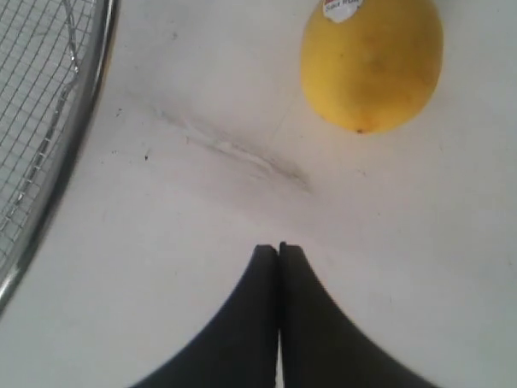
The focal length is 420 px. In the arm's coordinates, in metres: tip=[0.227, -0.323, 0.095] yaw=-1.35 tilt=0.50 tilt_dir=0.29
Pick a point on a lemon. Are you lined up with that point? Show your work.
Lemon: pixel (371, 54)
Going straight down, the gripper lands at: (281, 255)
Offset right in the image ≈ 0.032 m
Offset up in the image ≈ 0.073 m
Image right, in the arm's axes = (cos(yaw), sin(yaw)) = (cos(-1.35), sin(-1.35)) = (0.219, -0.976)
Image up, in the arm's axes = (-sin(yaw), cos(yaw)) = (0.976, 0.219)
Move = offset right × image right + offset up × image up = 0.032 × (0.219, -0.976) + 0.073 × (0.976, 0.219) = (0.078, -0.015) m
Target = tip + move = (0.227, -0.323) + (0.078, -0.015) = (0.305, -0.338) m
Length of the move = √(0.078² + (-0.015)²) = 0.079 m
Lined up (within 0.02 m)? 0.079 ≥ 0.02, so no
